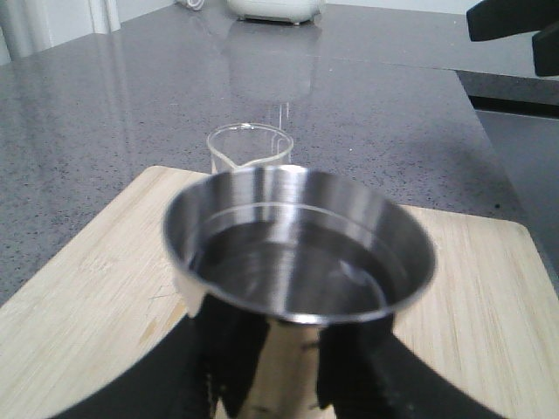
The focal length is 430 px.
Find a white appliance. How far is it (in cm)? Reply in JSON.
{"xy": [295, 12], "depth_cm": 89.9}
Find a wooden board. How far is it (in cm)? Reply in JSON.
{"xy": [103, 301], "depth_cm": 22.0}
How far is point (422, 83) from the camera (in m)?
0.627
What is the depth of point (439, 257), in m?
0.264
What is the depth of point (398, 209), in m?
0.100
